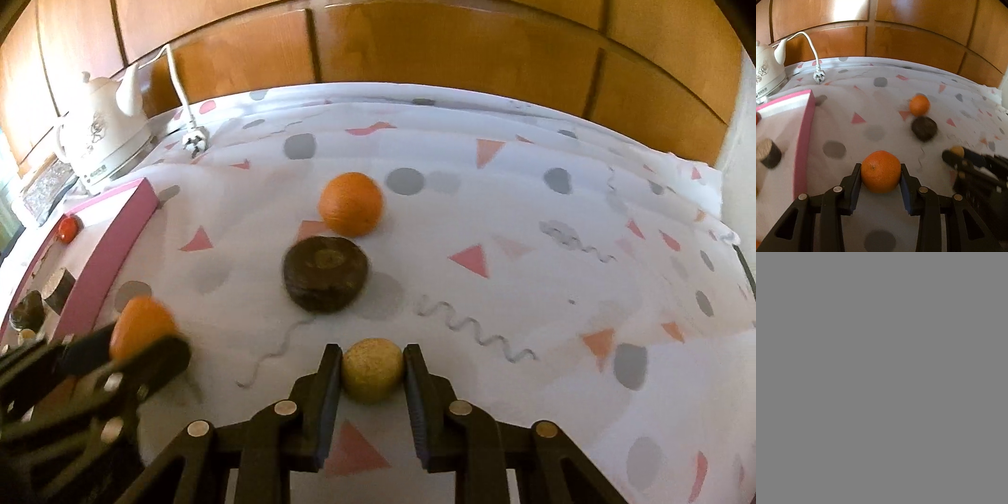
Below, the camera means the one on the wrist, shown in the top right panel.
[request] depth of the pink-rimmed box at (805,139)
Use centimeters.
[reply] 13cm.
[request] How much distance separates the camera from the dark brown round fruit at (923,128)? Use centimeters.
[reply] 16cm.
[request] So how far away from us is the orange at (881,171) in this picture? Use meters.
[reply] 0.09m.
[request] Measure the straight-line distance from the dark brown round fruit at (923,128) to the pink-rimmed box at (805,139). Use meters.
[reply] 0.16m.
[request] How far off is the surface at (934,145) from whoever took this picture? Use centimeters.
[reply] 17cm.
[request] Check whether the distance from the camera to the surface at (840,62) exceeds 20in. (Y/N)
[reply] N.
